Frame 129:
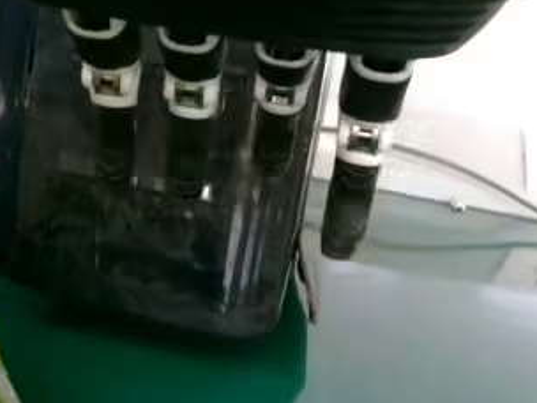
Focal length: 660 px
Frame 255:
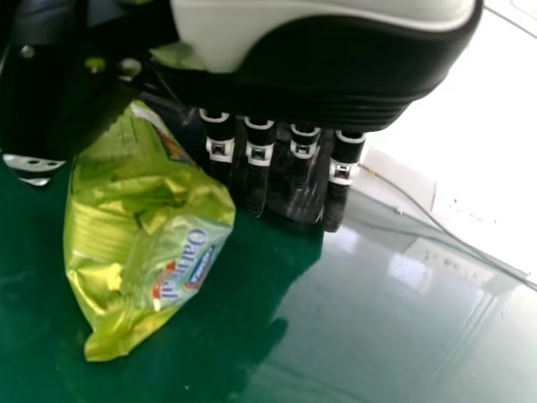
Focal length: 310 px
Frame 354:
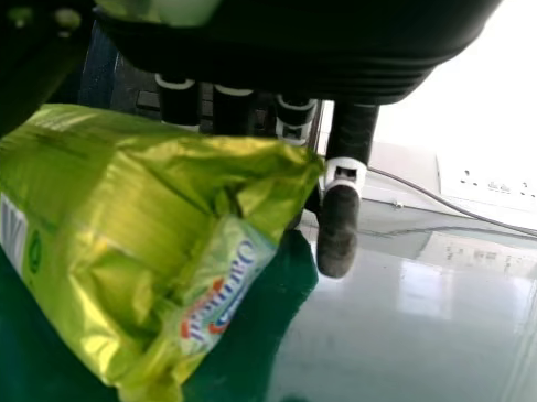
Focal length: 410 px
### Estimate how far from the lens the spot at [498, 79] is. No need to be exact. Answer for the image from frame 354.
About 69 centimeters.

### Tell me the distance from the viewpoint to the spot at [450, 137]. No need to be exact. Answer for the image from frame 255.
About 72 centimeters.

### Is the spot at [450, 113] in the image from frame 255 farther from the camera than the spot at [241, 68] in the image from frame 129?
Yes.

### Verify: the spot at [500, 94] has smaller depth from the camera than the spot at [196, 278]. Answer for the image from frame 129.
No.

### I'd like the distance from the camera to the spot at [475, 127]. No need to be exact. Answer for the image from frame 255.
About 70 centimeters.

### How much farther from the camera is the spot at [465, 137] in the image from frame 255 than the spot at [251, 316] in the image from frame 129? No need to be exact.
47 centimeters.

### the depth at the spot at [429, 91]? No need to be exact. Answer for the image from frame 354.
About 71 centimeters.

